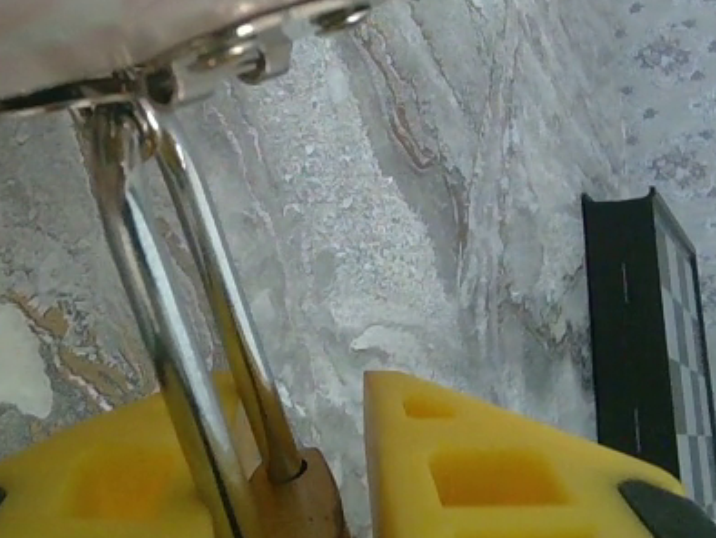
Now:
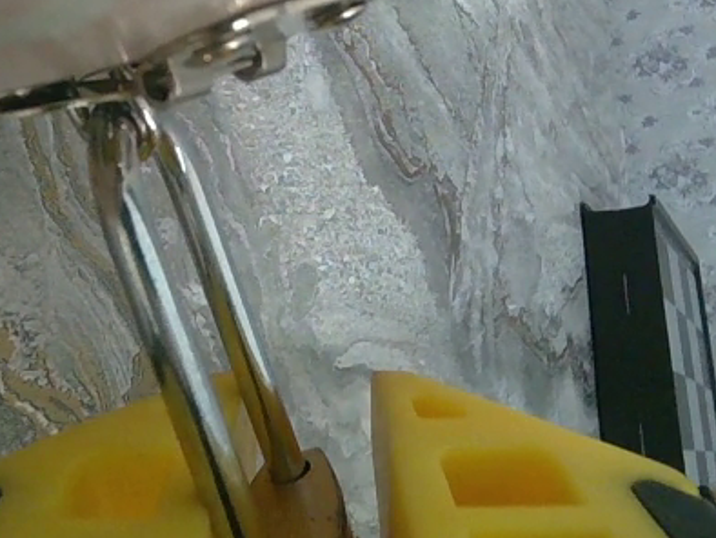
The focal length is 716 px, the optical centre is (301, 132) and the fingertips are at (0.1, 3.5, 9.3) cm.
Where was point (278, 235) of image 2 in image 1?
[301, 223]
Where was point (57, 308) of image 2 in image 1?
[104, 289]
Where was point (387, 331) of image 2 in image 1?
[399, 315]
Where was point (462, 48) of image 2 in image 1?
[472, 42]
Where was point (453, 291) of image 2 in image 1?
[460, 278]
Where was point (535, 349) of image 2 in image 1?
[536, 335]
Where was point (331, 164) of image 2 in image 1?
[349, 155]
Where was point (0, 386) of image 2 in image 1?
[56, 360]
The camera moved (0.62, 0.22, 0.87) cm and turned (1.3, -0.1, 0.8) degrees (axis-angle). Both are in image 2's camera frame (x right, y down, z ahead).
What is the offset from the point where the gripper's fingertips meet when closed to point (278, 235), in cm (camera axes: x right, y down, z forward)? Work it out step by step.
Match in image 1: (301, 223)
Lens distortion: small
Corrected for the turn = (301, 223) rotated by (-1.3, 0.1, -0.8) degrees = (304, 240)
Shift in x = 304 - 278 = 26 px
Pixels from centre = 304 - 301 = 3 px
Depth = (focal length · move right - pixels from centre · move ahead) / shift = (716 · 0.62 - 3 · 0.87) / 26 = (443.92 - 2.61) / 26 = 441.31 / 26 = 17.0 cm
Right of the camera = (x - centre x) · depth / focal length = (278 - 301) · 17.0 / 716 = -0.5 cm
Down from the camera = (y - centre y) · depth / focal length = (235 - 132) · 17.0 / 716 = 2.4 cm
Offset = (right, down, depth) - fingertips = (-0.5, 2.4, 17.0) - (0.1, 3.5, 9.3) = (-0.6, -1.1, 7.7) cm
Would closing now pinch that exact spot? no
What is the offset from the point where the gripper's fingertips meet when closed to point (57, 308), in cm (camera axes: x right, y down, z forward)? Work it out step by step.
Match in image 1: (104, 289)
Lens distortion: small
Corrected for the turn = (104, 289) rotated by (-1.3, 0.1, -0.8) degrees = (107, 309)
Shift in x = 107 - 57 = 50 px
Pixels from centre = 107 - 301 = -194 px
Depth = (focal length · move right - pixels from centre · move ahead) / shift = (716 · 0.62 - (-194) · 0.87) / 50 = (443.92 - (-168.78)) / 50 = 612.7 / 50 = 12.3 cm
Right of the camera = (x - centre x) · depth / focal length = (57 - 301) · 12.3 / 716 = -4.2 cm
Down from the camera = (y - centre y) · depth / focal length = (308 - 132) · 12.3 / 716 = 3.0 cm
Offset = (right, down, depth) - fingertips = (-4.2, 3.0, 12.3) - (0.1, 3.5, 9.3) = (-4.3, -0.5, 3.0) cm
Would closing now pinch that exact spot? no
